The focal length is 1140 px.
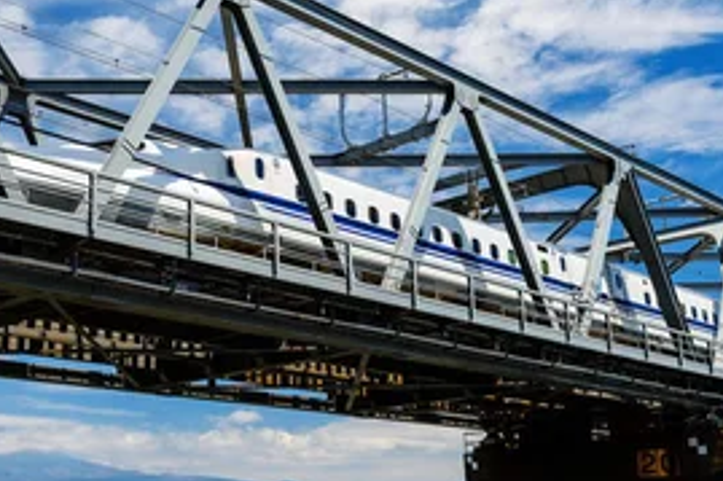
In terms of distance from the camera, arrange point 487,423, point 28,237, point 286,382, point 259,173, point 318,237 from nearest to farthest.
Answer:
point 28,237 < point 318,237 < point 259,173 < point 286,382 < point 487,423

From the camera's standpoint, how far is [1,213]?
14.7 m

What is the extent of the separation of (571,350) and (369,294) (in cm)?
817

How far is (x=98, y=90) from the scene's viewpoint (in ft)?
80.8

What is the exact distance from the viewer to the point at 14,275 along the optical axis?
1577 centimetres

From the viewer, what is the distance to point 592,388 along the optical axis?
1113 inches

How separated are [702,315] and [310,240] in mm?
29391

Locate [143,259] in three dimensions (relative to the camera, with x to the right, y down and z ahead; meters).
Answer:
(-3.34, 0.29, 17.26)

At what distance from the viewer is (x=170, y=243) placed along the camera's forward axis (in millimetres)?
16851

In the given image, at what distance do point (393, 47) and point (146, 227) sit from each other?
6.47 metres

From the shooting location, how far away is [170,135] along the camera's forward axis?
28658 millimetres

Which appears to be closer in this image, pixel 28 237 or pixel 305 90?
pixel 28 237

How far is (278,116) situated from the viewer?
2053 centimetres

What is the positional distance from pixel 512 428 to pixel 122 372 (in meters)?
14.5

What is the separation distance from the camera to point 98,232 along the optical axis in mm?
15643

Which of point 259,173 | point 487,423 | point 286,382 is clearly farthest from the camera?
point 487,423

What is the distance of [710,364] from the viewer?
32139 mm

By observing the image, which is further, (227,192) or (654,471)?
(654,471)

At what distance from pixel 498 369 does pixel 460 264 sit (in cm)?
678

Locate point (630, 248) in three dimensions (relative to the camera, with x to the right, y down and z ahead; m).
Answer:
(9.76, 0.30, 42.92)

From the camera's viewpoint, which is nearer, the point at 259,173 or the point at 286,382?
the point at 259,173

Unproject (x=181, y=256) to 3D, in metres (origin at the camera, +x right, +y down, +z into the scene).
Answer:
(-2.68, 0.24, 16.77)

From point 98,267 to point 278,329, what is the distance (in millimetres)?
3713
